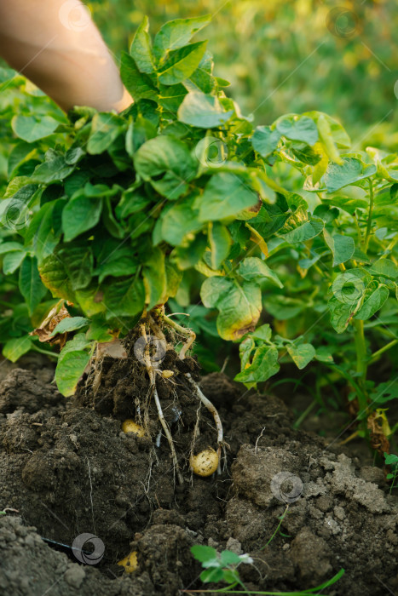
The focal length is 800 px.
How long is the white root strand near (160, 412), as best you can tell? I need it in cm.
20.2
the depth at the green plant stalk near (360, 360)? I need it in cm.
107.9
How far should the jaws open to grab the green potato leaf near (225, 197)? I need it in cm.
5.4
